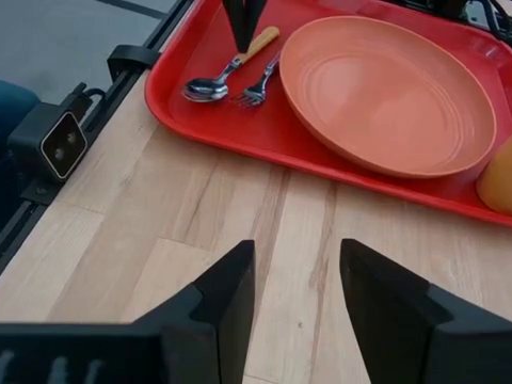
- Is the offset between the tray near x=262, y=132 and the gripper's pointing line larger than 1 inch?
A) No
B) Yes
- A
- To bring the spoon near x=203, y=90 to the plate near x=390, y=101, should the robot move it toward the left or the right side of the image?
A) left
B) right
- B
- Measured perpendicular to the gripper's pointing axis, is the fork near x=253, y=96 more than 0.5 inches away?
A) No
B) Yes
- B
